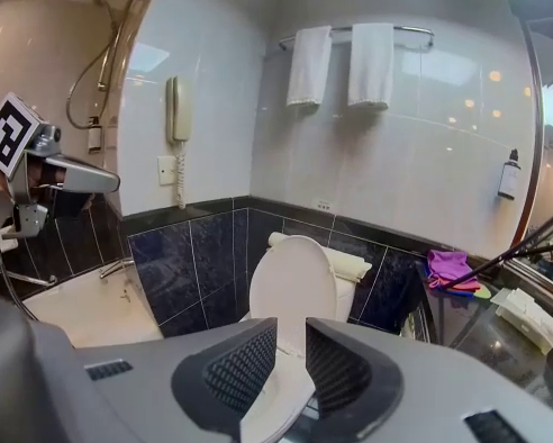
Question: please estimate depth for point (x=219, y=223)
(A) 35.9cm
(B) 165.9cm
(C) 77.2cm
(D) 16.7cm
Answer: C

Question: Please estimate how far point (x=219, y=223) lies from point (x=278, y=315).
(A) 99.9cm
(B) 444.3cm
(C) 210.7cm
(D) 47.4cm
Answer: D

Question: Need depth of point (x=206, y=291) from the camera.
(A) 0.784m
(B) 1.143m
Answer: A

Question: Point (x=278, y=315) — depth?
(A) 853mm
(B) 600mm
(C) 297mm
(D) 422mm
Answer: B

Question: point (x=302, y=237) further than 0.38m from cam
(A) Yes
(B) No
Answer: A

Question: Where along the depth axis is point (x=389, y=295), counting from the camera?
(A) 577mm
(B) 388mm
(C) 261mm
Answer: A

